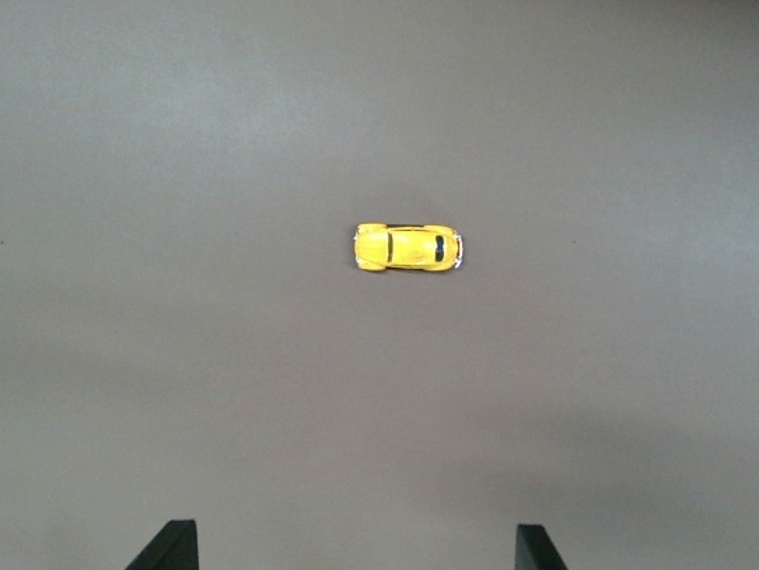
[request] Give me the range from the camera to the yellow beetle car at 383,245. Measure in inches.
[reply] Around 21 inches
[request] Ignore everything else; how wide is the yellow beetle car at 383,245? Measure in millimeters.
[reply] Around 42 millimeters
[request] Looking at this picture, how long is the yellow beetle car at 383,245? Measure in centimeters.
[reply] Around 11 centimeters
